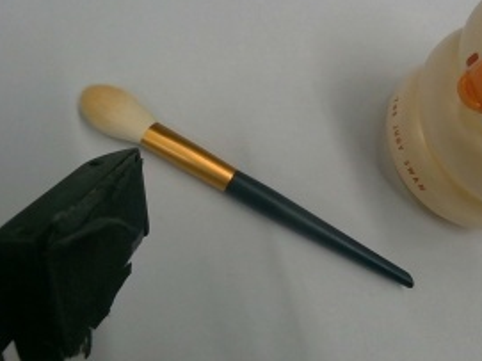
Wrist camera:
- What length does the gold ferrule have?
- Around 4.5 centimetres
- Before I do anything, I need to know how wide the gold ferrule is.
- Around 1.3 centimetres
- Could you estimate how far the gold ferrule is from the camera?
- Around 18.3 centimetres
